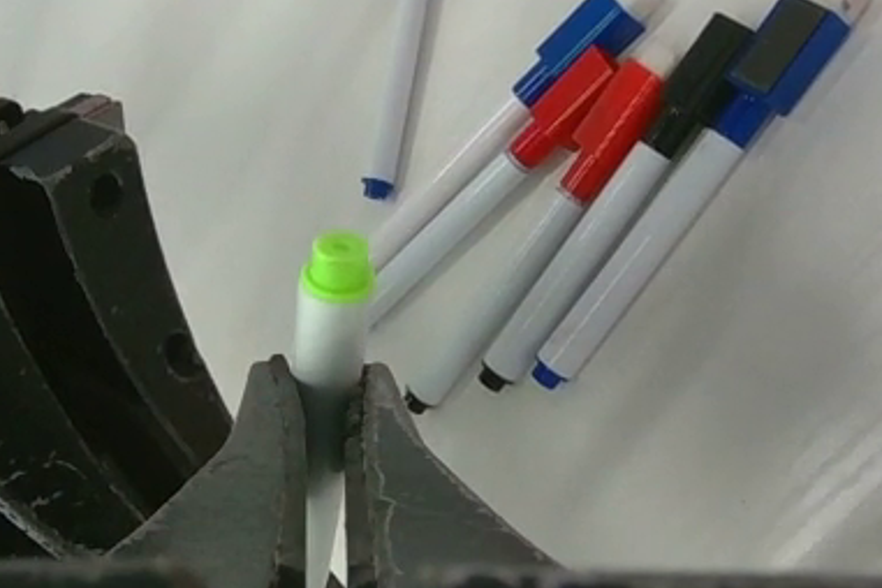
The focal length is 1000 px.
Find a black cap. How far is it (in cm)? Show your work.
Position in the image: (700, 79)
Opposite edges: (657, 149), (741, 23)
Span in the image = sqrt((741 - 657)^2 + (149 - 23)^2) = 151 px
Real span: about 3.2 cm
Depth = focal length * real span / span in the image = 1000 * 3.2 / 151 = 21.2 cm
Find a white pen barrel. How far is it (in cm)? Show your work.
Position in the image: (700, 174)
Opposite edges: (545, 383), (725, 142)
Span in the image = sqrt((725 - 545)^2 + (383 - 142)^2) = 301 px
Real span: about 6.9 cm
Depth = focal length * real span / span in the image = 1000 * 6.9 / 301 = 22.9 cm
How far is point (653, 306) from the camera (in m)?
0.23
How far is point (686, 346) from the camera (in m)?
0.23
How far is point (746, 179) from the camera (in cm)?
22.4
